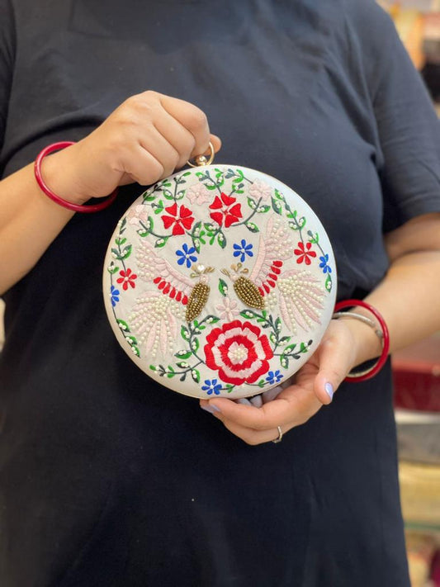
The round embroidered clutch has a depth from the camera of 0.73 m.
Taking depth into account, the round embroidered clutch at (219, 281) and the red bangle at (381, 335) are 0.17 m apart.
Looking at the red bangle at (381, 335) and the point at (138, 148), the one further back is the red bangle at (381, 335).
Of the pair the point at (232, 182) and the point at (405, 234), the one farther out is the point at (405, 234).
